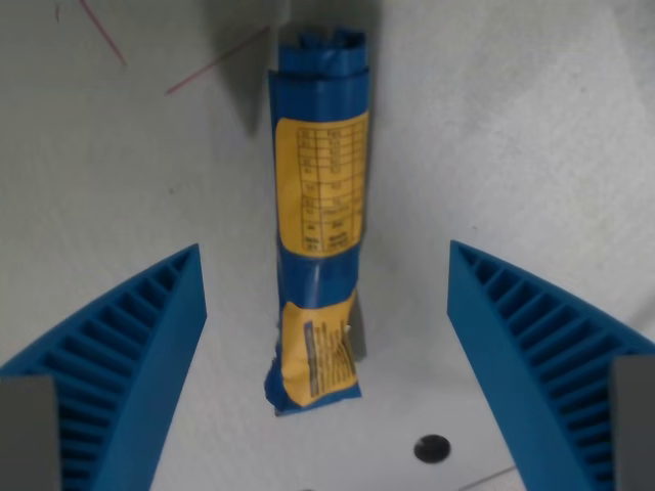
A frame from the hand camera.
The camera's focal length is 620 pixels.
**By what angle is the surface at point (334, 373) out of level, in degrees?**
30

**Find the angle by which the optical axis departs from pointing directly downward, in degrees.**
25

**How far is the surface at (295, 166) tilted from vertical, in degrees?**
54

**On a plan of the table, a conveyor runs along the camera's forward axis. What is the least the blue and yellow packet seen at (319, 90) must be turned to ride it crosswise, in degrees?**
90

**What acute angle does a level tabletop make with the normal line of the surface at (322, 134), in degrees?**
78

